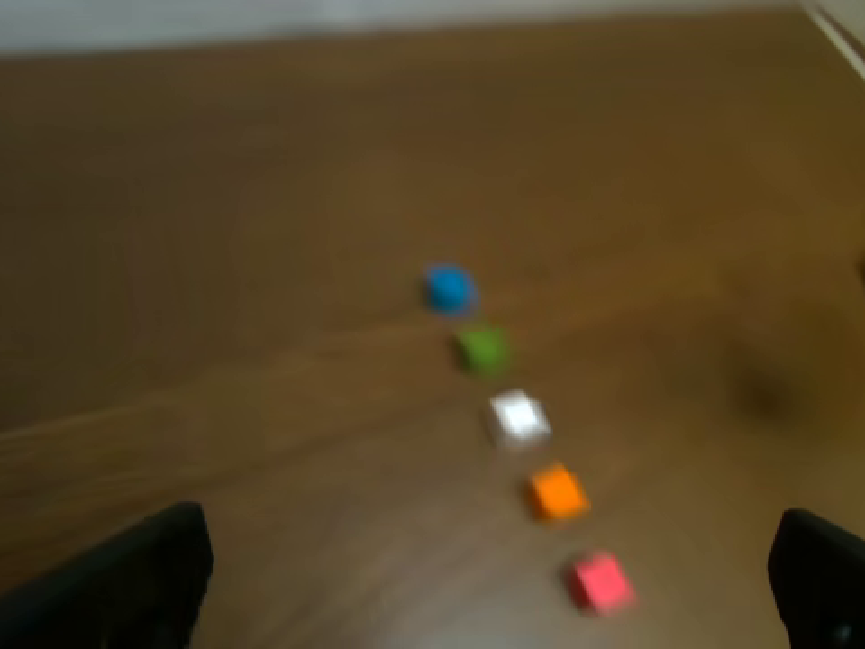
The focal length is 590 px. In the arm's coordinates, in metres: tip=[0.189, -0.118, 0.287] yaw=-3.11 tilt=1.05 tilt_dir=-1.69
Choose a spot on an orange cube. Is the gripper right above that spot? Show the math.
Orange cube: at (561, 502)
Where the gripper would land: (380, 646)
Offset right in the image ≈ 0.110 m
Offset up in the image ≈ 0.094 m
Image right, in the arm's axes = (cos(yaw), sin(yaw)) = (cos(-3.11), sin(-3.11)) = (-1.000, -0.032)
Image up, in the arm's axes = (-sin(yaw), cos(yaw)) = (0.032, -1.000)
Move = offset right × image right + offset up × image up = 0.110 × (-1.000, -0.032) + 0.094 × (0.032, -1.000) = (-0.107, -0.098) m
New position = tip + move = (0.189, -0.118) + (-0.107, -0.098) = (0.082, -0.216) m
Distance to move = √((-0.107)² + (-0.098)²) = 0.145 m
Lined up (within 0.02 m)? 0.145 ≥ 0.02, so no
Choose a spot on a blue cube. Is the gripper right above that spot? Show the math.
Blue cube: at (453, 296)
Where the gripper would land: (380, 646)
Offset right in the image ≈ 0.023 m
Offset up in the image ≈ 0.245 m
Image right, in the arm's axes = (cos(yaw), sin(yaw)) = (cos(-3.11), sin(-3.11)) = (-1.000, -0.032)
Image up, in the arm's axes = (-sin(yaw), cos(yaw)) = (0.032, -1.000)
Move = offset right × image right + offset up × image up = 0.023 × (-1.000, -0.032) + 0.245 × (0.032, -1.000) = (-0.015, -0.246) m
New position = tip + move = (0.189, -0.118) + (-0.015, -0.246) = (0.174, -0.364) m
Distance to move = √((-0.015)² + (-0.246)²) = 0.246 m
Lined up (within 0.02 m)? 0.246 ≥ 0.02, so no
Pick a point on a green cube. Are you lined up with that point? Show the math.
Green cube: at (482, 341)
Where the gripper would land: (380, 646)
Offset right in the image ≈ 0.050 m
Offset up in the image ≈ 0.213 m
Image right, in the arm's axes = (cos(yaw), sin(yaw)) = (cos(-3.11), sin(-3.11)) = (-1.000, -0.032)
Image up, in the arm's axes = (-sin(yaw), cos(yaw)) = (0.032, -1.000)
Move = offset right × image right + offset up × image up = 0.050 × (-1.000, -0.032) + 0.213 × (0.032, -1.000) = (-0.043, -0.215) m
New position = tip + move = (0.189, -0.118) + (-0.043, -0.215) = (0.146, -0.333) m
Distance to move = √((-0.043)² + (-0.215)²) = 0.219 m
Lined up (within 0.02 m)? 0.219 ≥ 0.02, so no
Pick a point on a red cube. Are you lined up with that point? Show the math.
Red cube: at (600, 586)
Where the gripper would land: (380, 646)
Offset right in the image ≈ 0.136 m
Offset up in the image ≈ 0.042 m
Image right, in the arm's axes = (cos(yaw), sin(yaw)) = (cos(-3.11), sin(-3.11)) = (-1.000, -0.032)
Image up, in the arm's axes = (-sin(yaw), cos(yaw)) = (0.032, -1.000)
Move = offset right × image right + offset up × image up = 0.136 × (-1.000, -0.032) + 0.042 × (0.032, -1.000) = (-0.135, -0.046) m
New position = tip + move = (0.189, -0.118) + (-0.135, -0.046) = (0.054, -0.164) m
Distance to move = √((-0.135)² + (-0.046)²) = 0.143 m
Lined up (within 0.02 m)? 0.143 ≥ 0.02, so no
